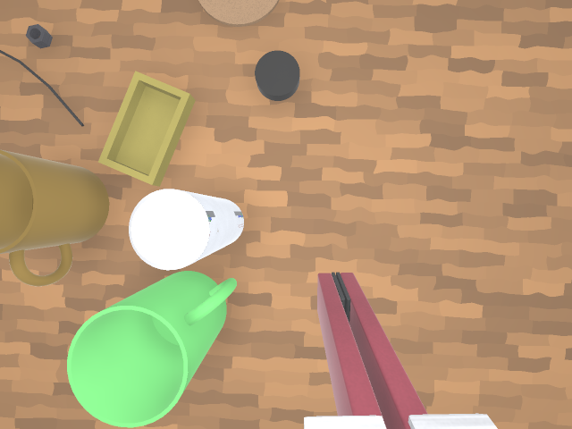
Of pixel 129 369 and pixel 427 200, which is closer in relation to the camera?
pixel 129 369

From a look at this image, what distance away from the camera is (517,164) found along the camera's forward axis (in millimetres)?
296

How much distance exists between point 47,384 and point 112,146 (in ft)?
0.938

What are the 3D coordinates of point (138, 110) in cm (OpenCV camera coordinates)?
(-16.7, -11.8, 30.2)

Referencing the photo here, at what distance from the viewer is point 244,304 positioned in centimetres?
30.4

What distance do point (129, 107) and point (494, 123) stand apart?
0.402 meters

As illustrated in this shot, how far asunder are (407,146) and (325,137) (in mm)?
91

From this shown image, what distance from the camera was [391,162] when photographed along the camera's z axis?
299mm

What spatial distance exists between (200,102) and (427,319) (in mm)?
354

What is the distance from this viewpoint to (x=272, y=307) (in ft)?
0.995

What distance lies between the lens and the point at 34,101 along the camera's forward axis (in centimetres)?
30.7

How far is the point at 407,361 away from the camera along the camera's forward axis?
30.0 cm

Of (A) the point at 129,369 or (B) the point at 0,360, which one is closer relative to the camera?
(A) the point at 129,369

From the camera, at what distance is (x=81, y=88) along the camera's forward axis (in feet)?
1.003

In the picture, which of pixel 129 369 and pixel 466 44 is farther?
pixel 466 44

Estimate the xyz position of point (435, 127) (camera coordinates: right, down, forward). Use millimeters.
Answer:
(167, -97, 297)

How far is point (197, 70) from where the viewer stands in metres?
0.303
